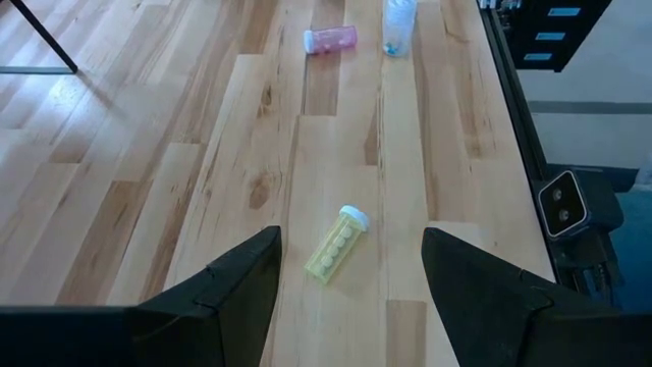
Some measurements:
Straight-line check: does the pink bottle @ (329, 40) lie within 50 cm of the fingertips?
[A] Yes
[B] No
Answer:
[A]
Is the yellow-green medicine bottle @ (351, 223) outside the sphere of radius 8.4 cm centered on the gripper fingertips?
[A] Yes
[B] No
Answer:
[A]
